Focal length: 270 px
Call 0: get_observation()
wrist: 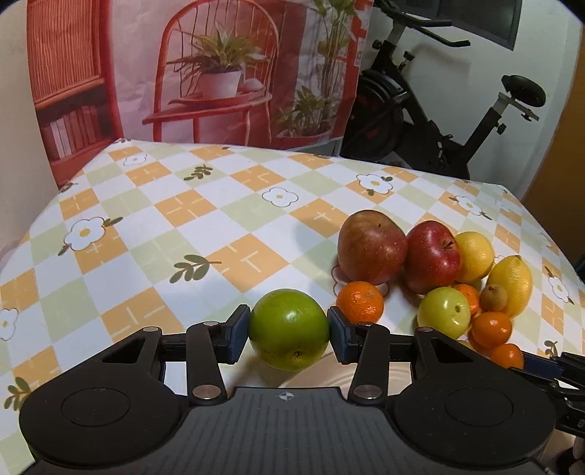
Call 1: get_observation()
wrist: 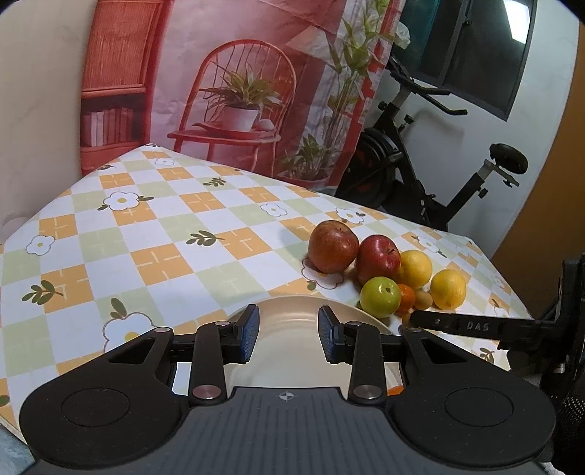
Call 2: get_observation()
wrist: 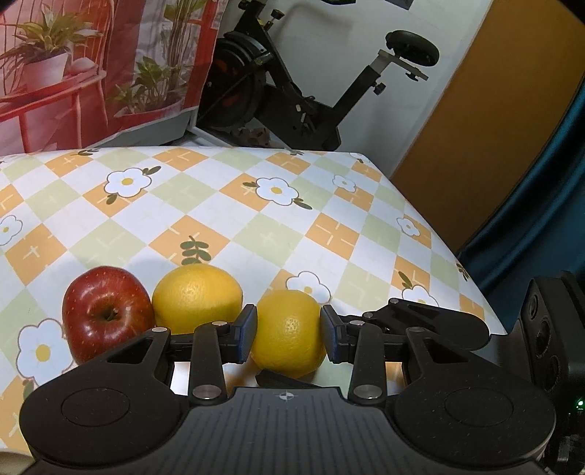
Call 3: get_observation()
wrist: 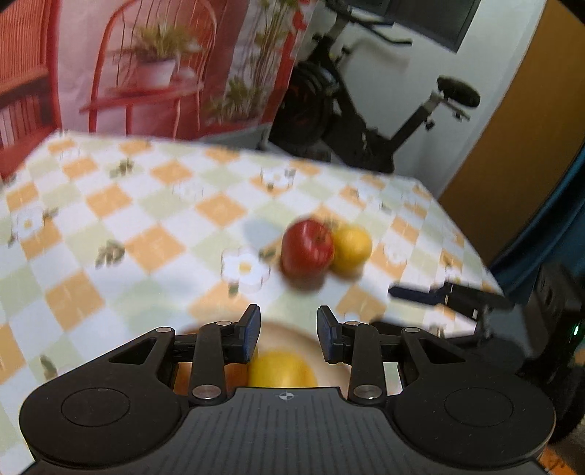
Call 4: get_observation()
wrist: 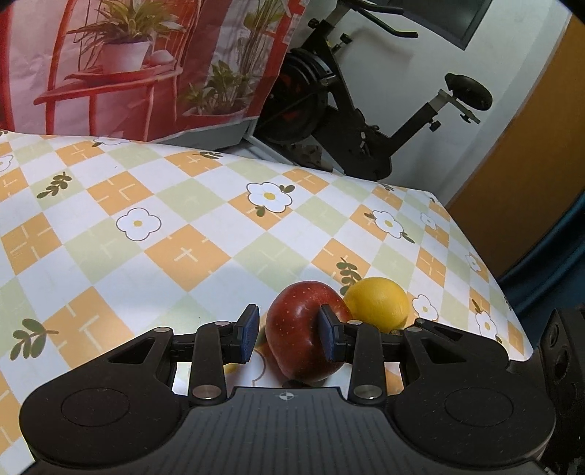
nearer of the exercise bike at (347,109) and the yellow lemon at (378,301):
the yellow lemon
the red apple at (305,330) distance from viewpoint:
15.1 cm
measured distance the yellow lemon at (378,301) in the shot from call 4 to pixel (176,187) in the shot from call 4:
22.6 cm
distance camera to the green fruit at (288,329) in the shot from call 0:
12.9 cm
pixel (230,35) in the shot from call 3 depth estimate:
72.6 cm
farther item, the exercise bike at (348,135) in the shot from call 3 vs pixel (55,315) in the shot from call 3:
the exercise bike at (348,135) in the shot from call 3
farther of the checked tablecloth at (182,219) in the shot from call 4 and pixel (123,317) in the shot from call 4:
the checked tablecloth at (182,219) in the shot from call 4
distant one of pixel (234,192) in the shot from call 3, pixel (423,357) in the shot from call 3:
pixel (234,192) in the shot from call 3
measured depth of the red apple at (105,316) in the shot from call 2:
12.0 cm
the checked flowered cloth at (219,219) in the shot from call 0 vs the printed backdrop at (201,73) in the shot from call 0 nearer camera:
the checked flowered cloth
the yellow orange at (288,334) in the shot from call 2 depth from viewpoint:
14.5 cm
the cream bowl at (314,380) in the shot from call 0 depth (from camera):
14.9 cm
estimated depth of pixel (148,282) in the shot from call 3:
24.2 cm
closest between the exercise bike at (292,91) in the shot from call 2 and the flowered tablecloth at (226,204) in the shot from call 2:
the flowered tablecloth
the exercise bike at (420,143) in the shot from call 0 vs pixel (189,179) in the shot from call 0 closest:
pixel (189,179) in the shot from call 0
